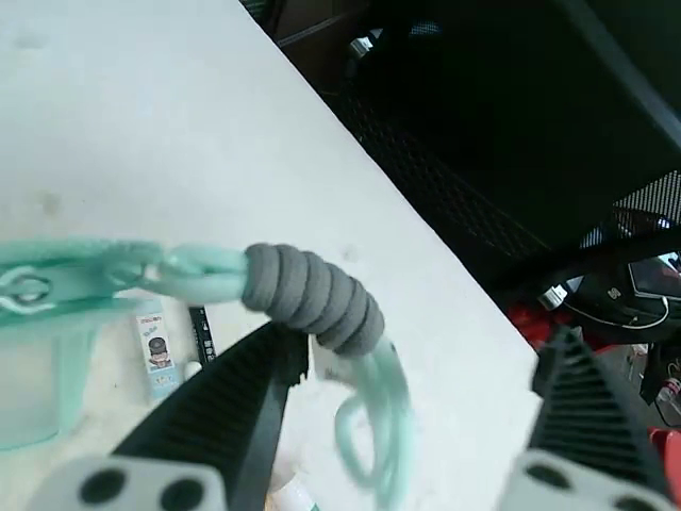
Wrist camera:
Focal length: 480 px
Between the surface at (638, 124) and the surface at (289, 219), the one that comes first in depth is the surface at (289, 219).
Comparing the surface at (498, 49) and the surface at (64, 122), the more distant object is the surface at (498, 49).
For the surface at (448, 319) versus the surface at (542, 467), the deeper object is the surface at (448, 319).
In this image, the depth of the surface at (319, 216) is roughly 16.4 in.
The Euclidean distance from the surface at (448, 319) to the surface at (289, 219) measures 6.7 in.
The estimated distance from the surface at (638, 124) to the surface at (319, 216) is 15.4 in.
